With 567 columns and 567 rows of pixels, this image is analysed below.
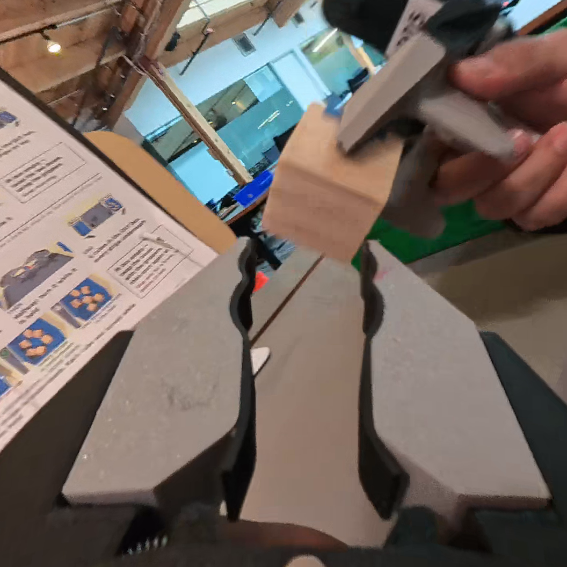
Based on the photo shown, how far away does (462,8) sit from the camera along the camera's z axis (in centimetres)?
17.2

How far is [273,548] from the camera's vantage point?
53 mm

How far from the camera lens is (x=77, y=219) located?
470 millimetres

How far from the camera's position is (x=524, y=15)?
170.1 centimetres

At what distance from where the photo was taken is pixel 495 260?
1.177ft

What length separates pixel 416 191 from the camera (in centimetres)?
21.4

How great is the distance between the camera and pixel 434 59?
160mm

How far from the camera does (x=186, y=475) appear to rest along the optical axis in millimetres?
67
